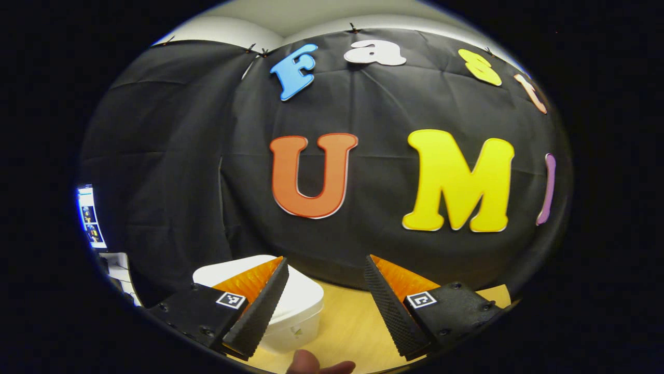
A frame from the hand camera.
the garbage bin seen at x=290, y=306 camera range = 20.5cm
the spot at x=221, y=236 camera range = 64.5cm
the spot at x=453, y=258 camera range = 32.4cm
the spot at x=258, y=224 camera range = 58.4cm
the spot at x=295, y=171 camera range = 50.2cm
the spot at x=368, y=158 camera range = 41.5cm
